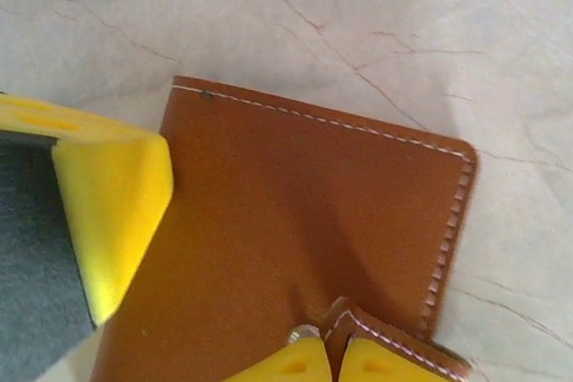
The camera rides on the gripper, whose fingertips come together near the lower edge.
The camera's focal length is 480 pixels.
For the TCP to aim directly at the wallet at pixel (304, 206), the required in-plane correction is 0.3 in left and 0.8 in up.
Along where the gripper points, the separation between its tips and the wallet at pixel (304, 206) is 1.1 in.
